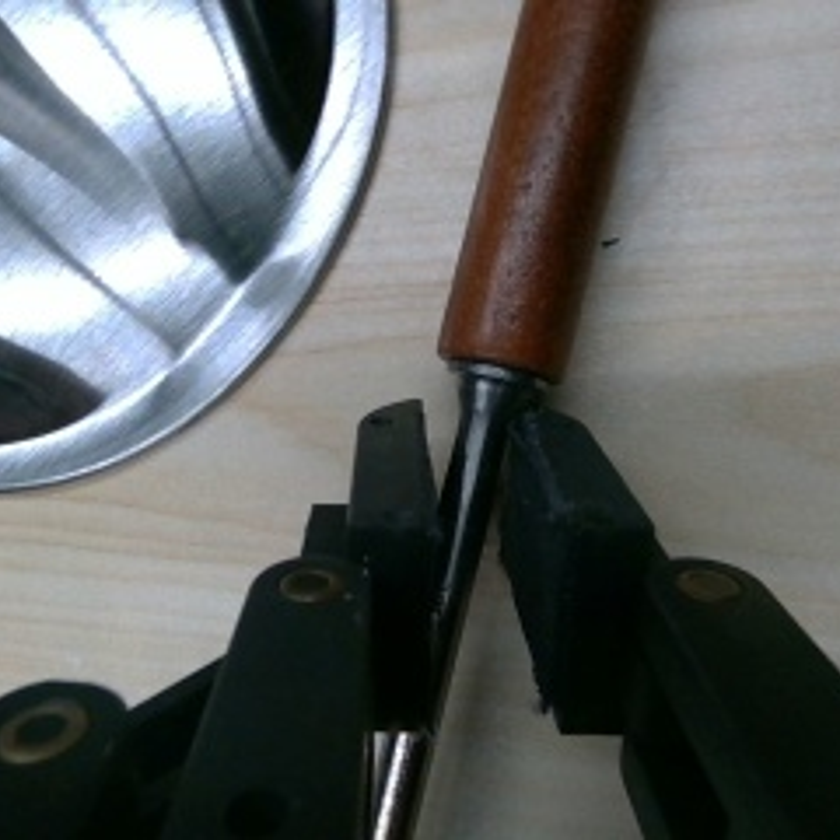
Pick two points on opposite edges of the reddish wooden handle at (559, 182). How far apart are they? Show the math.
True size ≈ 1.4 cm
Edges: (483, 164), (602, 193)
Size in the image = √((602 - 483)² + (193 - 164)²) = 122 px
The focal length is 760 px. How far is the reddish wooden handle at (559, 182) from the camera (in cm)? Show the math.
Depth = focal length · true size / size in the image = 760 · 1.4 / 122 = 8.7 cm
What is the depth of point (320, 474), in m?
0.121
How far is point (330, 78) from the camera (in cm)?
12.1
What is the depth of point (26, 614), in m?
0.134
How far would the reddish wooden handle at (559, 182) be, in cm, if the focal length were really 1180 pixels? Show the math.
Depth = focal length · true size / size in the image = 1180 · 1.4 / 122 = 13.5 cm
